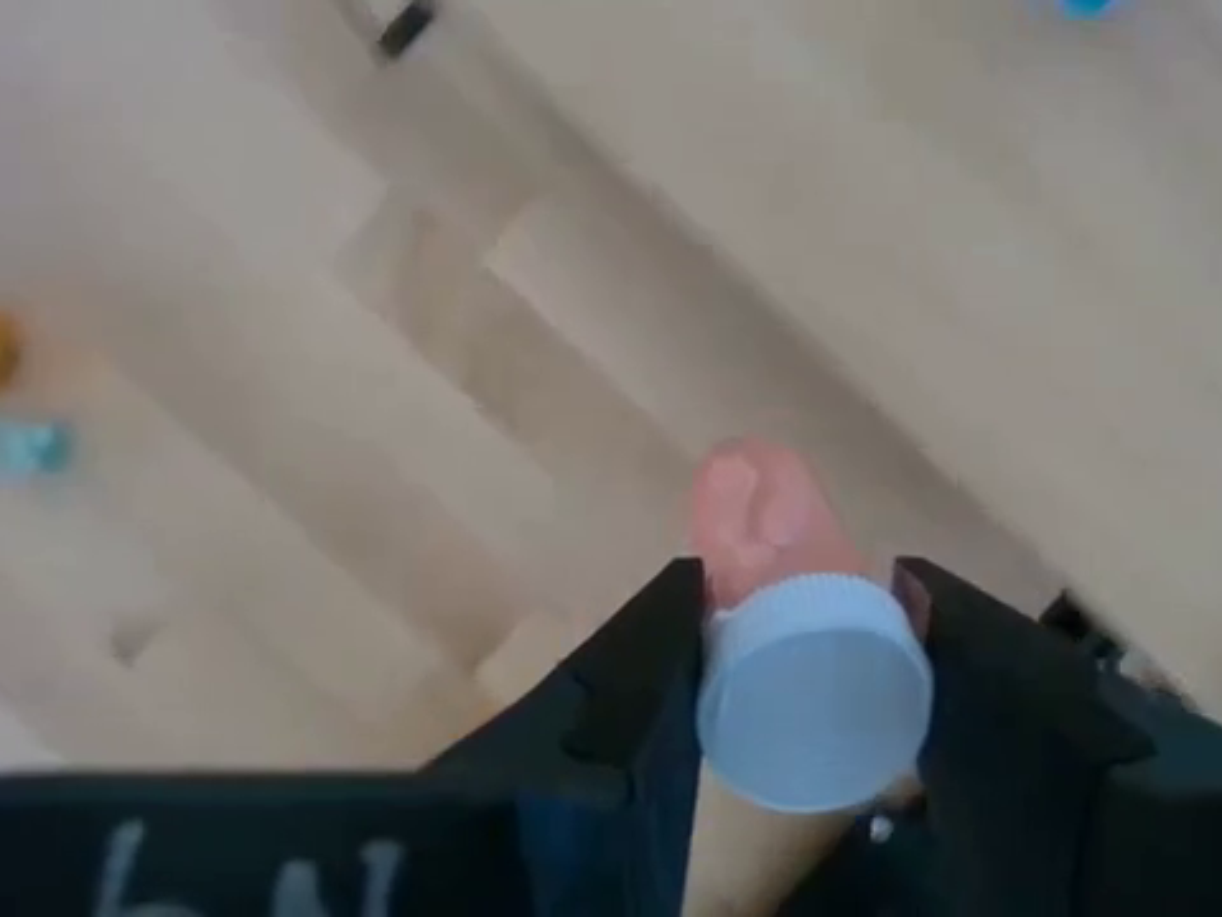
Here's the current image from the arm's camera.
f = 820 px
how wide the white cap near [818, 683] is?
2.4 centimetres
